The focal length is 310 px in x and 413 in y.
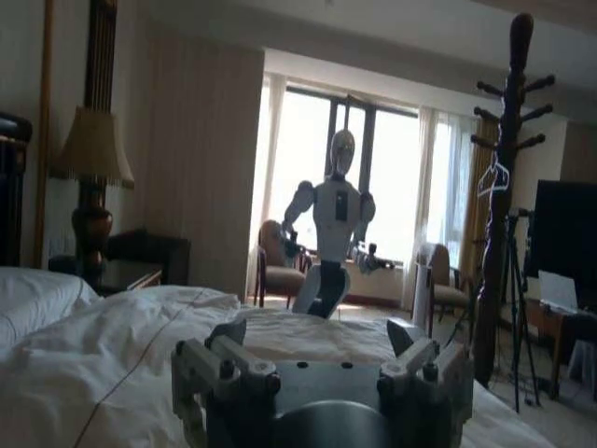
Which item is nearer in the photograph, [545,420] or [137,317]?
[137,317]

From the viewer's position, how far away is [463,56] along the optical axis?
11.282 ft

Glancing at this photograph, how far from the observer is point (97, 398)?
66.5cm

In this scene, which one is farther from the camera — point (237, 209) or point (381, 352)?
point (237, 209)

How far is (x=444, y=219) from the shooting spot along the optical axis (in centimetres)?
477.8

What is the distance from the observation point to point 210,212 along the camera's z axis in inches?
132.79

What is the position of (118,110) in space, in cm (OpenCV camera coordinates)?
(-155.0, -73.0, 251.7)

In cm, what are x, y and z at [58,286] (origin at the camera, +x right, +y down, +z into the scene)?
(-101.6, 18.3, 124.5)

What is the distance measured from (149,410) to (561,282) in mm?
3802

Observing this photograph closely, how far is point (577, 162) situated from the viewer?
4052mm

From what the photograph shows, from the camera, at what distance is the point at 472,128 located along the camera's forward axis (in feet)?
15.989

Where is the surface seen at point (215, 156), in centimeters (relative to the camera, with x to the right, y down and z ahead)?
(-97.6, -59.2, 338.1)

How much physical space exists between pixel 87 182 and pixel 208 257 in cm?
159.5

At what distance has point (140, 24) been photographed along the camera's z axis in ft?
9.196

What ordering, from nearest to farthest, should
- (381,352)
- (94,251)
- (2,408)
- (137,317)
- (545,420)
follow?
1. (2,408)
2. (137,317)
3. (381,352)
4. (94,251)
5. (545,420)

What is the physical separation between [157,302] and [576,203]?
4453 millimetres

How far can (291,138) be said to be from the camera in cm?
458.0

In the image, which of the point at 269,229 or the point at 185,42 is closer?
the point at 185,42

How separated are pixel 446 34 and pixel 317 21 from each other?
52.65 inches

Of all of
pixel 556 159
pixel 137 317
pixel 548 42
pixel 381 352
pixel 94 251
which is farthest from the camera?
pixel 556 159

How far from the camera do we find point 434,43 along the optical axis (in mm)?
3284

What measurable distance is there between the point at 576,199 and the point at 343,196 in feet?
11.068

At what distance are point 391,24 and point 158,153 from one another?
264.8 cm
